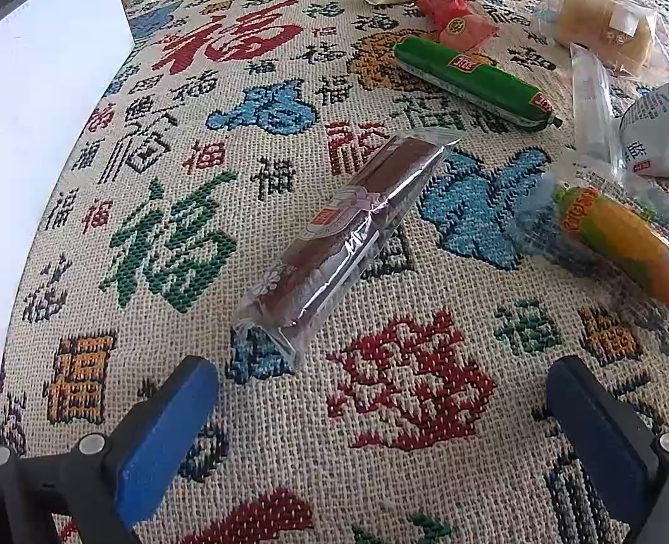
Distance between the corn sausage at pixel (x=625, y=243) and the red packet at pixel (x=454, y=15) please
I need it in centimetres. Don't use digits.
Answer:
Seventeen centimetres.
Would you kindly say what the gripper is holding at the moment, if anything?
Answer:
nothing
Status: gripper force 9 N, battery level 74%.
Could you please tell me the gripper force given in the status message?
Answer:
9 N
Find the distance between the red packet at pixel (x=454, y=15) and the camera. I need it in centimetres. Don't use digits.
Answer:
Nineteen centimetres.
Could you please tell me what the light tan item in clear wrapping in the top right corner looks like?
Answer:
packaged bread or cake
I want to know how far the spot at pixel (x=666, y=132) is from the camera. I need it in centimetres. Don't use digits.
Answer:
Twelve centimetres.
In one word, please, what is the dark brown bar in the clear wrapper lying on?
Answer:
cloth
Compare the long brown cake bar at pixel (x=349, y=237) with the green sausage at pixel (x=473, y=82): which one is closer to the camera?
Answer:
The long brown cake bar.
